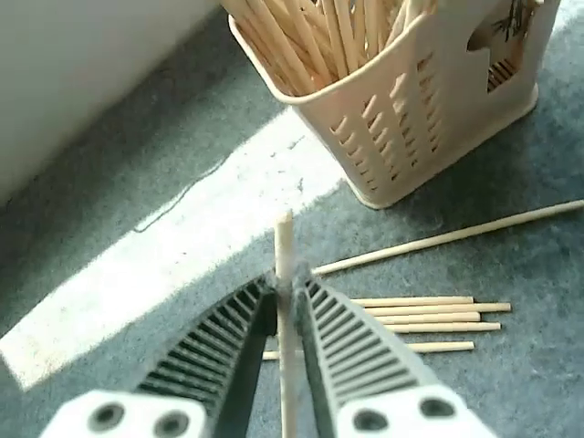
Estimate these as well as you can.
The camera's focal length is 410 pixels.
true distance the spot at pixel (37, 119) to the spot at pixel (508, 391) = 49.0 centimeters.
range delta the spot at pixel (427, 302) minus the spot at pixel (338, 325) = 17.2 centimeters.
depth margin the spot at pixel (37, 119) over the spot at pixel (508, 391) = 19.0 centimeters.
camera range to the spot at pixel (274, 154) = 35.8 centimeters.
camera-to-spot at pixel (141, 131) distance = 42.8 centimeters.
